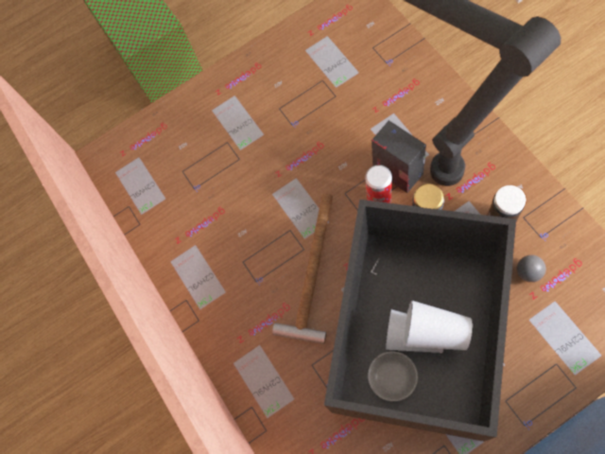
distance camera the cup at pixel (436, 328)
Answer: approx. 1.23 m
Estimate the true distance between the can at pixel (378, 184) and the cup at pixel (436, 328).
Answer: approx. 0.32 m
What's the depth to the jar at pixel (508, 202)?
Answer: approx. 1.32 m
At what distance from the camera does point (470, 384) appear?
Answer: approx. 1.33 m
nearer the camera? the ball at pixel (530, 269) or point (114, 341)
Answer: the ball at pixel (530, 269)
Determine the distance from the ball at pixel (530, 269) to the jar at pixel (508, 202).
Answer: approx. 0.14 m
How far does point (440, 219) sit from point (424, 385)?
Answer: approx. 0.33 m
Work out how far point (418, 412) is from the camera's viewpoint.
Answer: approx. 1.32 m
